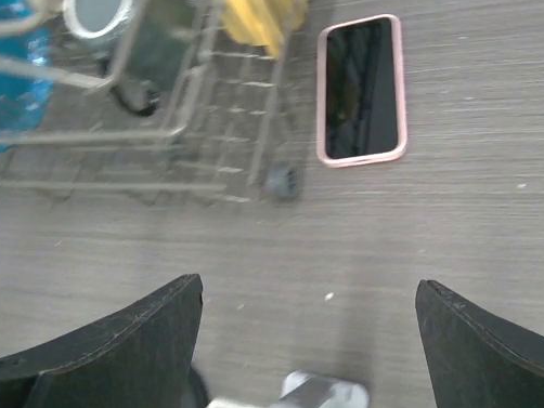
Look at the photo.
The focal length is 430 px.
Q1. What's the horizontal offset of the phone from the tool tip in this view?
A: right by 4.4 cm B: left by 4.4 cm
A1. A: right by 4.4 cm

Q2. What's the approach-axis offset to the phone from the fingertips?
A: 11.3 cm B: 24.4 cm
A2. B: 24.4 cm

